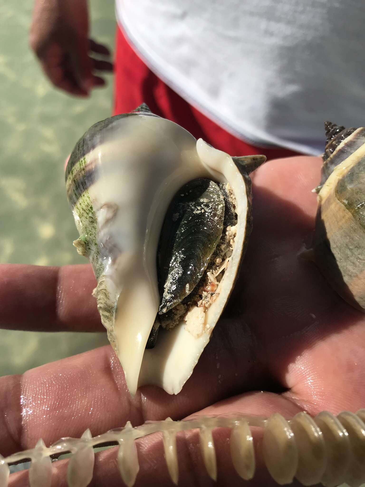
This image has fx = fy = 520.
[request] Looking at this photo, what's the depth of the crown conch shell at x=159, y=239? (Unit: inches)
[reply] around 5.5 inches
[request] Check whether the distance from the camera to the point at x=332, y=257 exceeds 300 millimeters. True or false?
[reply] false
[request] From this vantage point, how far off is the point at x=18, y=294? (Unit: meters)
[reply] around 0.157 meters
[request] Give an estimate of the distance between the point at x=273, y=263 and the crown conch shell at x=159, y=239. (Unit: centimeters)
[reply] around 3.7 centimeters
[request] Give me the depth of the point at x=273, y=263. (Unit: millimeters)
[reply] around 155 millimeters
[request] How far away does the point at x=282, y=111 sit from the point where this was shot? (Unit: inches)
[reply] around 7.2 inches
